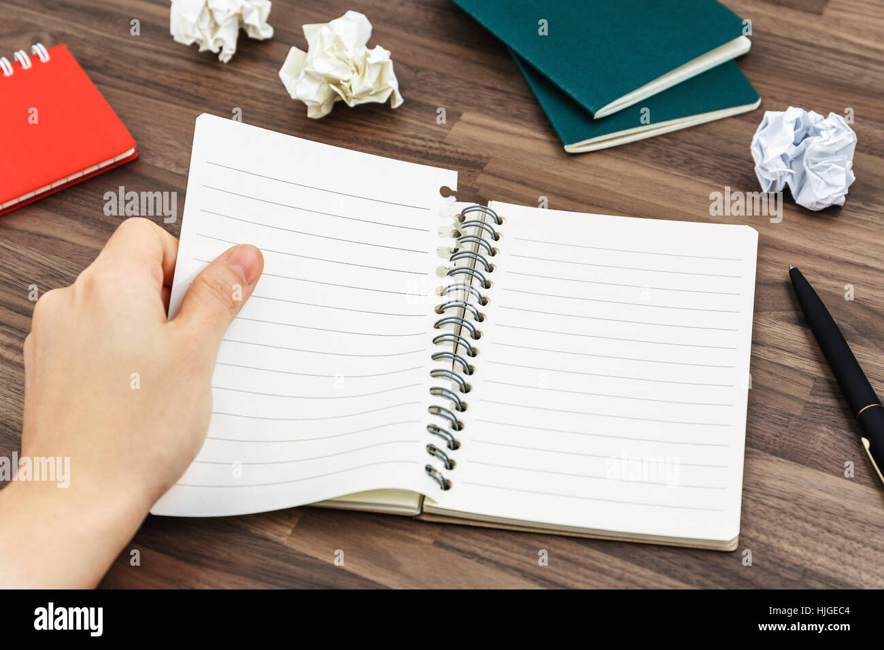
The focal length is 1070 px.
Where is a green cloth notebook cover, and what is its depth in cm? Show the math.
Position in the image: (649, 112)
Endpoints: (550, 117), (757, 96)
Apparent size = √((757 - 550)² + (117 - 96)²) = 208 px
Physical size ≈ 9.7 cm
Depth = focal length · physical size / apparent size = 1070 · 9.7 / 208 = 49.9 cm
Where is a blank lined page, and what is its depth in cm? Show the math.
Position in the image: (312, 320)
Endpoints: (305, 500), (315, 143)
Apparent size = √((315 - 305)² + (500 - 143)²) = 357 px
Physical size ≈ 13.9 cm
Depth = focal length · physical size / apparent size = 1070 · 13.9 / 357 = 41.7 cm
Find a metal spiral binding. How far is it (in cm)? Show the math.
Position in the image: (463, 327)
Endpoints: (439, 487), (479, 205)
Apparent size = √((479 - 439)² + (487 - 205)²) = 285 px
Physical size ≈ 11.4 cm
Depth = focal length · physical size / apparent size = 1070 · 11.4 / 285 = 42.8 cm
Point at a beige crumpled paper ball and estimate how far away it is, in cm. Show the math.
Position in the image: (339, 67)
Endpoints: (280, 68), (392, 66)
Apparent size = √((392 - 280)² + (68 - 66)²) = 112 px
Physical size ≈ 5.1 cm
Depth = focal length · physical size / apparent size = 1070 · 5.1 / 112 = 48.7 cm
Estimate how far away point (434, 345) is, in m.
0.421
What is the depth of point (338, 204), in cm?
43.5
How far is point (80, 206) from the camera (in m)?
0.475
